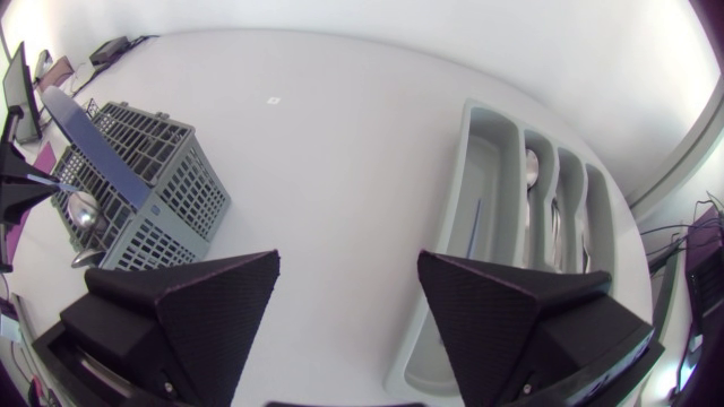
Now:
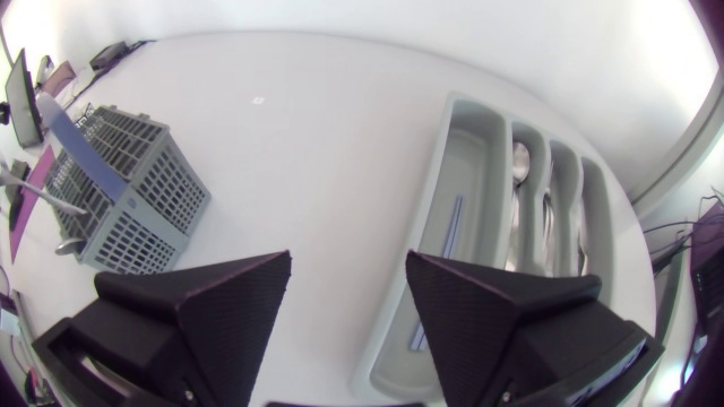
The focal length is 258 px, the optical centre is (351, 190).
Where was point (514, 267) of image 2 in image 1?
[526, 266]
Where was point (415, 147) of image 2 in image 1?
[433, 152]
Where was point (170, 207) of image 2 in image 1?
[192, 212]
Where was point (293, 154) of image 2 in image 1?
[314, 157]
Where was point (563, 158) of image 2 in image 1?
[569, 164]
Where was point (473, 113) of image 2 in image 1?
[488, 120]
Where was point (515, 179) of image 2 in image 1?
[527, 184]
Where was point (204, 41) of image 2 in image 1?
[209, 38]
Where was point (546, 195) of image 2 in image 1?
[554, 199]
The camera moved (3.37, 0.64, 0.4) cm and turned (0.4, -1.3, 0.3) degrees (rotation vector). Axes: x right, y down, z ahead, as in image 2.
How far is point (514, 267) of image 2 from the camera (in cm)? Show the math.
In image 1: (526, 266)
Lens distortion: too large to triangulate
Estimated depth ~ 23.6 cm
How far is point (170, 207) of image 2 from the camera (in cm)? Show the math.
In image 1: (192, 212)
Lens distortion: too large to triangulate
Estimated depth ~ 20.7 cm
